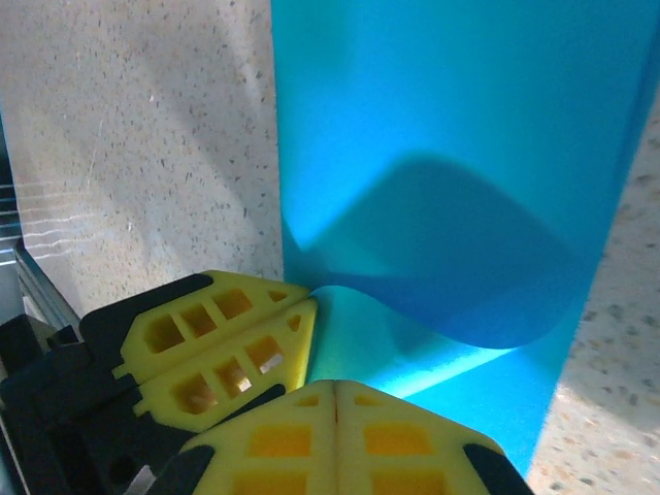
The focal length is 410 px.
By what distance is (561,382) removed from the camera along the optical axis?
0.096 metres

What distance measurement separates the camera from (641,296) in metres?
0.082

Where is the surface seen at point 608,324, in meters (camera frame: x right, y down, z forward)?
(0.060, 0.016, 0.087)

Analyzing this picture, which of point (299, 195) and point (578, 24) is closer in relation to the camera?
point (578, 24)

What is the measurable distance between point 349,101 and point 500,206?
0.055m

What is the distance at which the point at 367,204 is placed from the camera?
12.5cm

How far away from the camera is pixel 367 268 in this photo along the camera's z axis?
129 millimetres

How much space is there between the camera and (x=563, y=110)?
0.277 feet

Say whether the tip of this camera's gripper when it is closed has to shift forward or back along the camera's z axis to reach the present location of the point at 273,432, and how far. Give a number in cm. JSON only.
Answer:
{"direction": "back", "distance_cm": 2.1}

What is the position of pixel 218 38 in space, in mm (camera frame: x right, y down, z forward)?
(-45, -84, 159)

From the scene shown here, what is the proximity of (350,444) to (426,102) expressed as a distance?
8.4 centimetres

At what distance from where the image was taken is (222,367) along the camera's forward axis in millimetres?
116

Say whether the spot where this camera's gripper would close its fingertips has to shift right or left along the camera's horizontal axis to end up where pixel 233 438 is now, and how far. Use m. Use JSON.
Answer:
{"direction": "left", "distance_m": 0.018}

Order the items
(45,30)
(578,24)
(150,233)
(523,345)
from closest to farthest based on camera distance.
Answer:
1. (578,24)
2. (523,345)
3. (150,233)
4. (45,30)

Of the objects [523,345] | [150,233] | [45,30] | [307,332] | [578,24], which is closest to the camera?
[578,24]

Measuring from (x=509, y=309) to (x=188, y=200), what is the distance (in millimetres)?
158

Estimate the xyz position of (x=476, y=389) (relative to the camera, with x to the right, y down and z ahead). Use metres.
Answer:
(0.040, 0.038, 0.111)

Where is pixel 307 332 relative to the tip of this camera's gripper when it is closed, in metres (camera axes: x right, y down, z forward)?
(-0.009, -0.008, 0.040)

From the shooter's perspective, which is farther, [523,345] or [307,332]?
[307,332]

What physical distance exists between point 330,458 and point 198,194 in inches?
6.20

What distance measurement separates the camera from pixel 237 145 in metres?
0.164

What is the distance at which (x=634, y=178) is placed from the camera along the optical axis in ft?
0.258

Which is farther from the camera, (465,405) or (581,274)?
(465,405)

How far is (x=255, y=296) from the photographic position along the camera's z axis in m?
0.133

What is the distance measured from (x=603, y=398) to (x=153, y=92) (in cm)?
22.1

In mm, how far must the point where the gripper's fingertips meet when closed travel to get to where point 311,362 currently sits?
56
